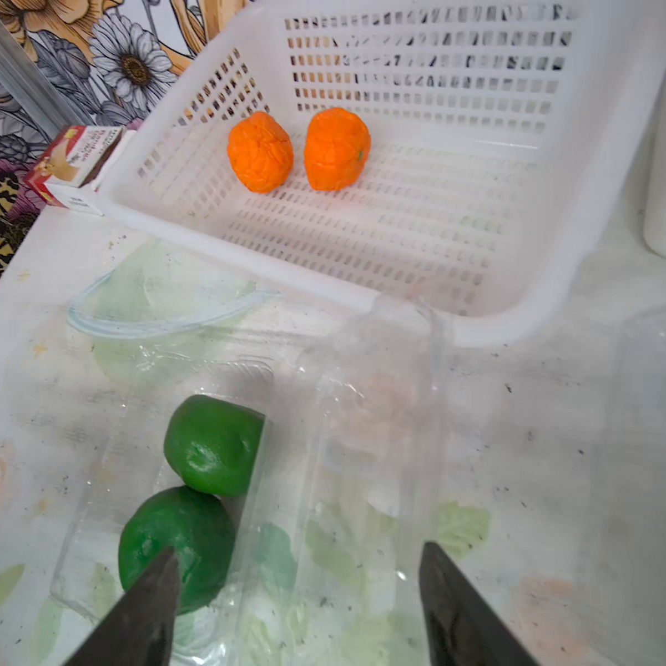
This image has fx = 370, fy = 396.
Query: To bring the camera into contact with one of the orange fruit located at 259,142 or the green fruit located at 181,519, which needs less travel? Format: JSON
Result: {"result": "the green fruit"}
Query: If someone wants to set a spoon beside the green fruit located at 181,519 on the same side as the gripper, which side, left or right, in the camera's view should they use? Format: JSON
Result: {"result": "right"}
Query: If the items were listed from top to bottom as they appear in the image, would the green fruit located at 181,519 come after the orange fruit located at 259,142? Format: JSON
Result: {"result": "yes"}
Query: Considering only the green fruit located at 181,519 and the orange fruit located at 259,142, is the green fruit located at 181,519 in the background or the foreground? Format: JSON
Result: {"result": "the foreground"}
